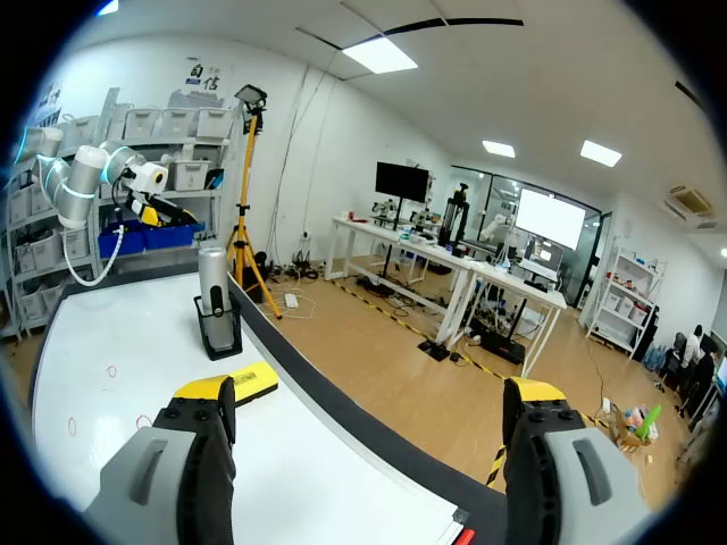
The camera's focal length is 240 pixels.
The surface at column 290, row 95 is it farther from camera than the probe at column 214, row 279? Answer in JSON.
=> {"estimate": true}
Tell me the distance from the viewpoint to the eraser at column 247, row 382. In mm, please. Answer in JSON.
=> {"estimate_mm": 303}
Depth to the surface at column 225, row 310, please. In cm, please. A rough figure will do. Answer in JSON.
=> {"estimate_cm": 35}
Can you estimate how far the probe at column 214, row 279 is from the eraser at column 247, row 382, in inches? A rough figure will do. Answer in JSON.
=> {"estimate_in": 7}
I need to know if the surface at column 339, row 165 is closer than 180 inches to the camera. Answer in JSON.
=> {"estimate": true}
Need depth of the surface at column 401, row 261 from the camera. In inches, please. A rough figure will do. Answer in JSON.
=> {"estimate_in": 158}
